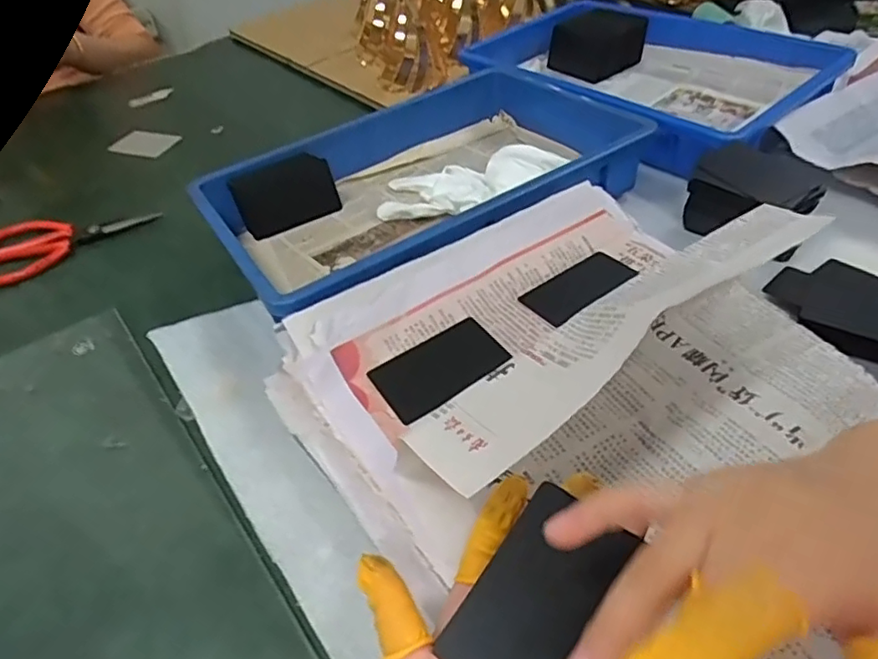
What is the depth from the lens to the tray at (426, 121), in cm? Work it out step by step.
Edge pixels: (235, 264), (641, 118)
Actual size across the view ~ 40.3 cm
Size in the image = sqrt((641 - 235)**2 + (264 - 118)**2) = 431 px
Focal length ~ 600 px
Depth = focal length * actual size / size in the image = 600 * 40.3 / 431 = 56.1 cm
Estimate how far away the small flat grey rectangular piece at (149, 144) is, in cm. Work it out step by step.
Edge pixels: (107, 150), (182, 137)
Actual size across the view ~ 9.6 cm
Size in the image = sqrt((182 - 107)**2 + (150 - 137)**2) = 76 px
Depth = focal length * actual size / size in the image = 600 * 9.6 / 76 = 75.8 cm
